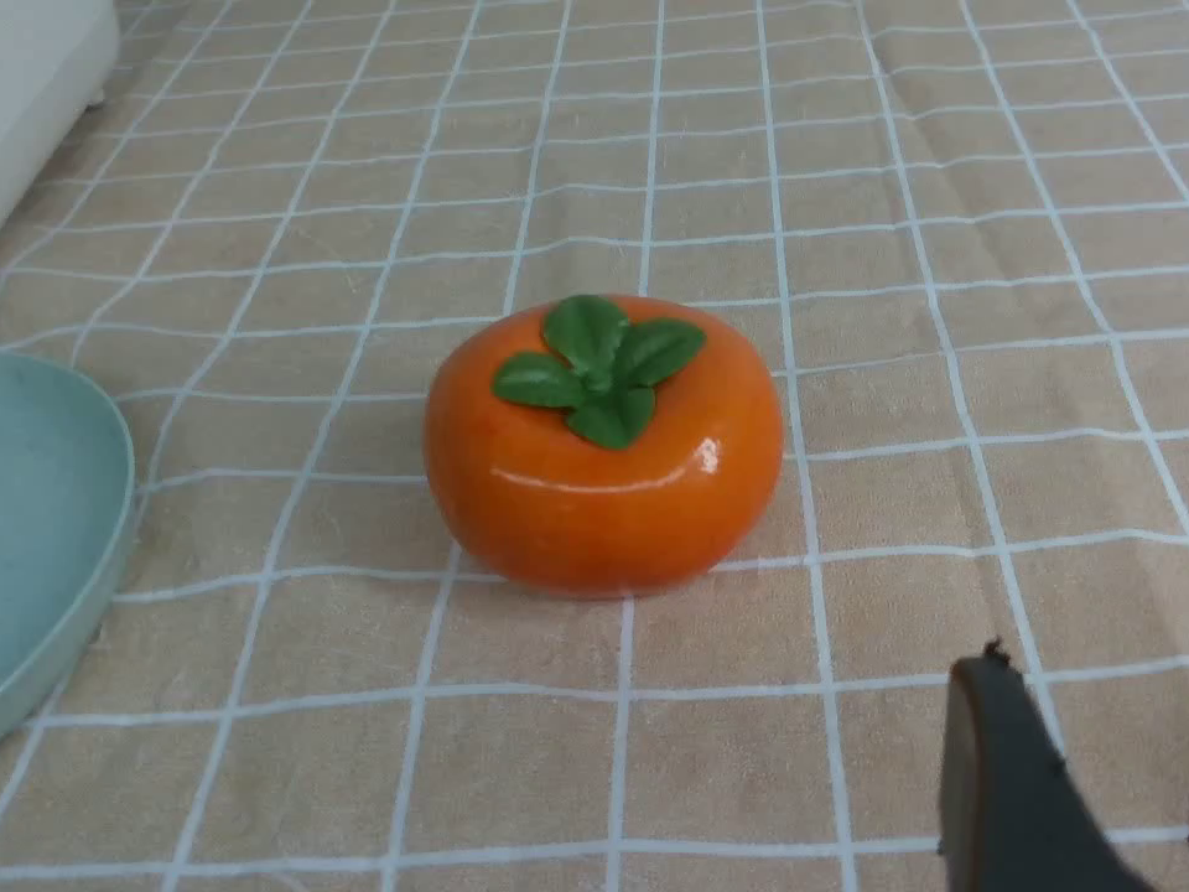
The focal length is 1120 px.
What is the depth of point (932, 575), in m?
0.278
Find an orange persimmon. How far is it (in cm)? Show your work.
Position in the image: (606, 437)
Endpoints: (425, 441), (782, 451)
Size in the image = sqrt((782 - 425)^2 + (451 - 441)^2) = 357 px
Actual size ≈ 8.3 cm
Depth = focal length * actual size / size in the image = 1120 * 8.3 / 357 = 26.0 cm
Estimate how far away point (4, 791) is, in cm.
26.0
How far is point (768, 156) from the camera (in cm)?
43.9
